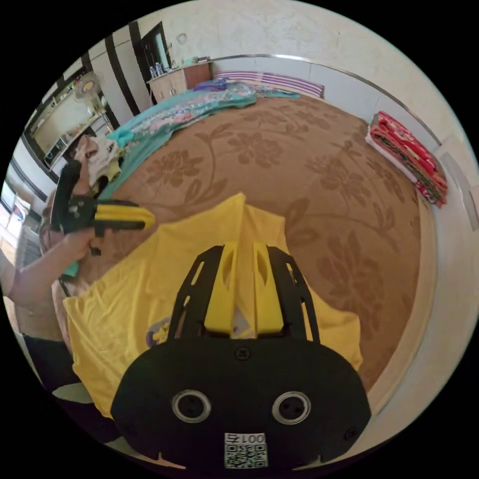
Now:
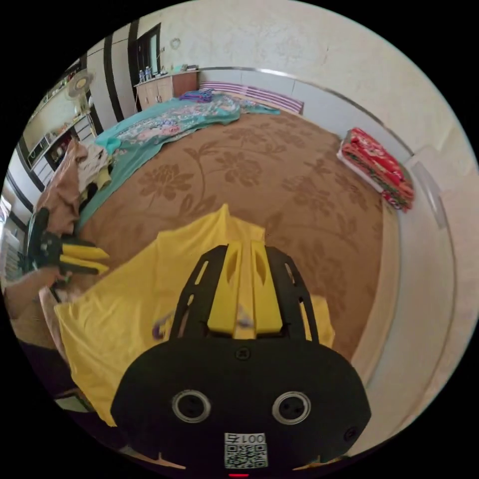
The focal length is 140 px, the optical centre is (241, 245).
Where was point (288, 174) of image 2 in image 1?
[314, 155]
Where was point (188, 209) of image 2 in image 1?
[195, 196]
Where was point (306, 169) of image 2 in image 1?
[334, 150]
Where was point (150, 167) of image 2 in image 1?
[159, 156]
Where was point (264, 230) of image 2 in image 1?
[283, 221]
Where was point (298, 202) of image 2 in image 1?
[327, 187]
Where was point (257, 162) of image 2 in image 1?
[276, 143]
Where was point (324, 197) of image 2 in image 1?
[357, 182]
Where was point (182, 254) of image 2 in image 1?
[183, 248]
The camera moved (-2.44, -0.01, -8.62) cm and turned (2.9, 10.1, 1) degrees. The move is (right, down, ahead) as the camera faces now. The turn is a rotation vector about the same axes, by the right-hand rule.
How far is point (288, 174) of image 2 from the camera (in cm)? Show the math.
In image 1: (314, 155)
Lens distortion: too large to triangulate
Depth ~ 56.3 cm
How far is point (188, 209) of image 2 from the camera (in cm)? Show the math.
In image 1: (195, 196)
Lens distortion: small
Without the rotation = (195, 196) rotated by (-2.9, -10.1, -1) degrees = (166, 201)
Parallax in x = 166 - 188 = -22 px
Pixels from centre = 166 - 241 = -75 px
Depth = (focal length * move right - pixels from centre * move ahead) / parallax = (140 * (-2.44) - (-75) * (-8.62)) / (-22) = (-341.6 - 646.5) / (-22) = -988.1 / (-22) = 44.9 cm
